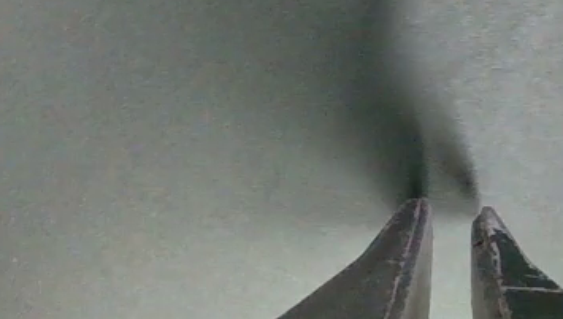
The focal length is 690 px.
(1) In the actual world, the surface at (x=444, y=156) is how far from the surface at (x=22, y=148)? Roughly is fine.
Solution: Approximately 8 cm
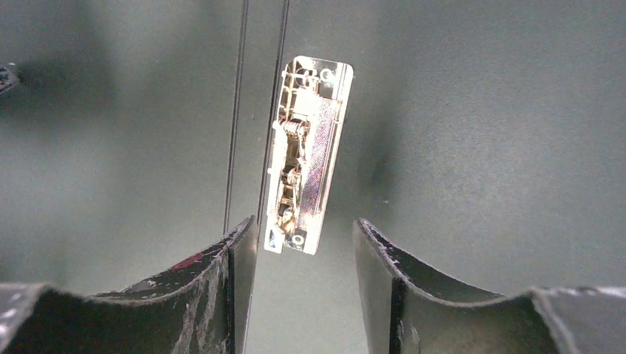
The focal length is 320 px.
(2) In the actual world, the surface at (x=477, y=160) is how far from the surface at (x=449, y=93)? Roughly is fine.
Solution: Approximately 3 cm
